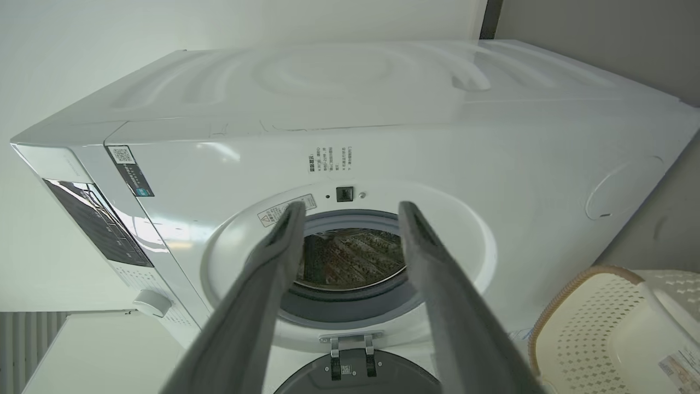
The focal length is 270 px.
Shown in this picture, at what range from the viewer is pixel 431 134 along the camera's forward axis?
0.286 m

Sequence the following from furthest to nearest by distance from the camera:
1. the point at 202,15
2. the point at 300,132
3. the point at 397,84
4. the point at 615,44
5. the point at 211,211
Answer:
the point at 202,15, the point at 615,44, the point at 397,84, the point at 211,211, the point at 300,132

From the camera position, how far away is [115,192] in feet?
0.994

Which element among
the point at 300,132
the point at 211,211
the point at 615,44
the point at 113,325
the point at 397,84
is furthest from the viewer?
the point at 113,325

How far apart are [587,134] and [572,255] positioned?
10.05 inches

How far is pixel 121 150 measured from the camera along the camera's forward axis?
270mm

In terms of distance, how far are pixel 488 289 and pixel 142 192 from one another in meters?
0.555

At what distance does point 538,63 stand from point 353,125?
1.466ft

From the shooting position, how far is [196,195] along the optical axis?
1.016ft

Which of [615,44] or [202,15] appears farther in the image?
[202,15]

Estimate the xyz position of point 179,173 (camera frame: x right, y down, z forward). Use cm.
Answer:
(-18.4, -2.3, 29.1)

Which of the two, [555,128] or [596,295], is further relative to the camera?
[596,295]

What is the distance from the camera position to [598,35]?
469 millimetres

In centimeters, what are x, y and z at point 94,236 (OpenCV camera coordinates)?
(-34.8, 5.7, 35.8)

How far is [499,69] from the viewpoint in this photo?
0.460 metres

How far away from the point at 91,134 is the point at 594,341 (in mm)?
825

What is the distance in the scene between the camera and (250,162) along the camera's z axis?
0.949 ft

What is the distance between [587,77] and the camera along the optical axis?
16.48 inches

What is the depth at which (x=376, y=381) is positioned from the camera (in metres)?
0.551

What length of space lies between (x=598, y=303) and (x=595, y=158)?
0.255 m

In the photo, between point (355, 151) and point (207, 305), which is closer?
point (355, 151)

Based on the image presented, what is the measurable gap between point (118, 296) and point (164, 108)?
1.431m

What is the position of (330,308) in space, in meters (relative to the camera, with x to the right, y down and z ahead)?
(-0.041, 0.252, 0.592)
